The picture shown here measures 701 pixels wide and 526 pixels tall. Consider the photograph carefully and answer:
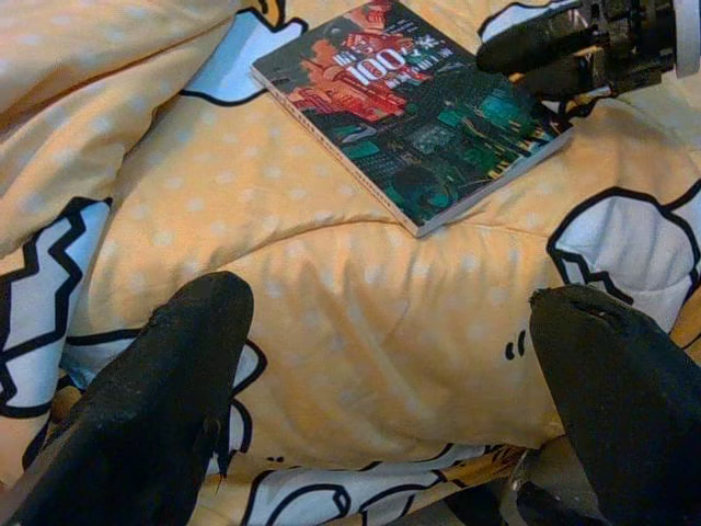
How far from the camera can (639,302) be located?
286 millimetres

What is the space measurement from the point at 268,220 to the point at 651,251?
0.761 feet

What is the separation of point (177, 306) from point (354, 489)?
15.57 inches

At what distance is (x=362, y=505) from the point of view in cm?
42.5

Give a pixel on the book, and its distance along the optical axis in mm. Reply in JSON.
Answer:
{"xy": [410, 110], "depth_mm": 307}

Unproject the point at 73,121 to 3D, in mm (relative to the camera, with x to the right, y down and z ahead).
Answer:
(-146, -75, 235)

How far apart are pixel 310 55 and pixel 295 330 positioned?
0.686ft

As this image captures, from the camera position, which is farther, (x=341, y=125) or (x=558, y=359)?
(x=341, y=125)

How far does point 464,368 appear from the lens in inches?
11.27

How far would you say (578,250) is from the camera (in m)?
0.27

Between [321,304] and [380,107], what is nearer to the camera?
[321,304]

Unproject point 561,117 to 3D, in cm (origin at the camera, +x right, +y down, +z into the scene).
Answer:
(14.2, -10.0, 30.7)

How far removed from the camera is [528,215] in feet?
0.89

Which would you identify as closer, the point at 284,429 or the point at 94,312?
the point at 94,312

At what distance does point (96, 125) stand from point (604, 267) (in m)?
0.30

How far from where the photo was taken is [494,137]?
296 millimetres

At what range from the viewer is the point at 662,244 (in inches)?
10.98

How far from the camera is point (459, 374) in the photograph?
28.9 centimetres
